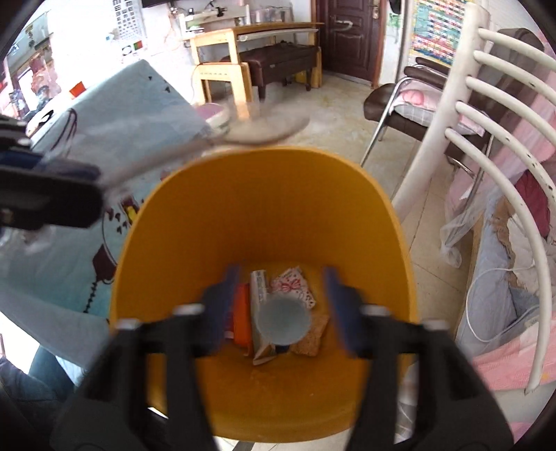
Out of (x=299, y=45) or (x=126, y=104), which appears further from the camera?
(x=299, y=45)

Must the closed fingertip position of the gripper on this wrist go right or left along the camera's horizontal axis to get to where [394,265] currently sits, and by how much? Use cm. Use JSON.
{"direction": "right", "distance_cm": 7.6}

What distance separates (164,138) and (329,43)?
101.23 inches

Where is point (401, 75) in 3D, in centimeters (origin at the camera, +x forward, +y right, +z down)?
(124.6, 97.1, -117.4)

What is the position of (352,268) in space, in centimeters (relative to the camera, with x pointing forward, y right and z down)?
(22.1, 7.7, 5.3)

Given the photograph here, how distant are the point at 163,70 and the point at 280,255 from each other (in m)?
1.784

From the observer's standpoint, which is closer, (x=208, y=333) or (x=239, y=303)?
(x=208, y=333)

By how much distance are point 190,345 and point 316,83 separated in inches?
90.11

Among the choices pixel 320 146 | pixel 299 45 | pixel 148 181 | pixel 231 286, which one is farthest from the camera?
pixel 299 45

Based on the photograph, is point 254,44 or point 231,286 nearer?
point 231,286

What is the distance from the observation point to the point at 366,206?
0.173 meters

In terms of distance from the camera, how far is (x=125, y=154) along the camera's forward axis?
0.700 ft

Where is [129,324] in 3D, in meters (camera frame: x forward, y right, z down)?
(0.064, -0.062, 0.043)

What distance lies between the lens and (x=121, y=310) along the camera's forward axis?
112 mm

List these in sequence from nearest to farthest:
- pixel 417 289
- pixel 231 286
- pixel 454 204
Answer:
pixel 231 286 → pixel 417 289 → pixel 454 204

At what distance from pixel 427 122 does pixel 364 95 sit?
1557 mm

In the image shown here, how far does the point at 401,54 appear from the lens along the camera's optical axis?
110.9 cm

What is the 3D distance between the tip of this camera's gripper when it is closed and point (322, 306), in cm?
20.8

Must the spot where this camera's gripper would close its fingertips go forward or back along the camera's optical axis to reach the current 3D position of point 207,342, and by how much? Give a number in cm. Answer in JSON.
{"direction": "back", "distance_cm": 6.4}

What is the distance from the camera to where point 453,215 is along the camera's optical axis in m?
0.773

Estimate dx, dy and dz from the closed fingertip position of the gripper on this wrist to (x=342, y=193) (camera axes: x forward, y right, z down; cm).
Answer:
(6.6, 5.6, -6.1)

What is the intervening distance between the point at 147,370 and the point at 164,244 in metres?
0.150

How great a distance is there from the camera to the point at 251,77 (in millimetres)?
1249

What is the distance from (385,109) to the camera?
637 mm

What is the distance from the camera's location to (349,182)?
0.592ft

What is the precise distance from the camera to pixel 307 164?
0.640 feet

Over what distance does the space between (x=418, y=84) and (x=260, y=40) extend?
70.13 inches
